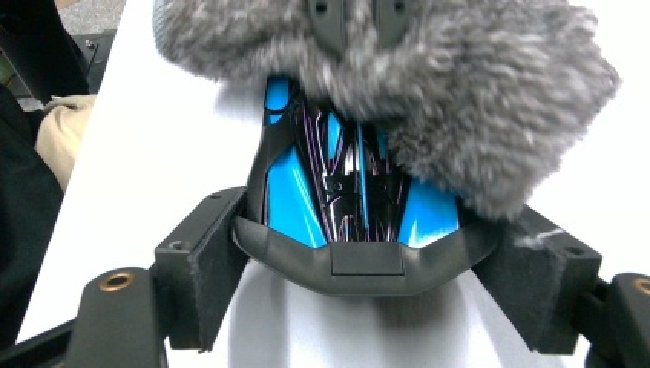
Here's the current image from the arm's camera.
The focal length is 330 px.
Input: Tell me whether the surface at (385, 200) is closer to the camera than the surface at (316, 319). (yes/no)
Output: Yes.
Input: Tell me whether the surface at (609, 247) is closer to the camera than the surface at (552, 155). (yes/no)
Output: No.
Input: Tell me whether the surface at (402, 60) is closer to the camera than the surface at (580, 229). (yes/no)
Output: Yes.
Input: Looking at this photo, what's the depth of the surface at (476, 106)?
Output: 7.9 cm.
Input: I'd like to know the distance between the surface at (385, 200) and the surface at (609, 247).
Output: 9.1 cm.
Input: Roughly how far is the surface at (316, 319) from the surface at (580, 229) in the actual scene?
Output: 9.8 cm.
